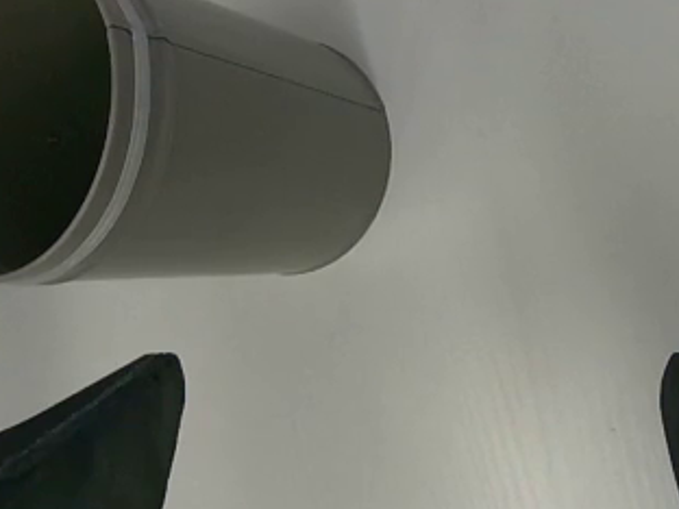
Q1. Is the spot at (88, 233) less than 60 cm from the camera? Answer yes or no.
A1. yes

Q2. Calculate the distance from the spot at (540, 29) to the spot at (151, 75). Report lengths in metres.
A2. 0.162 m

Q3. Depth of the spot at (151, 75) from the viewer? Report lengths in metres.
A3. 0.240 m

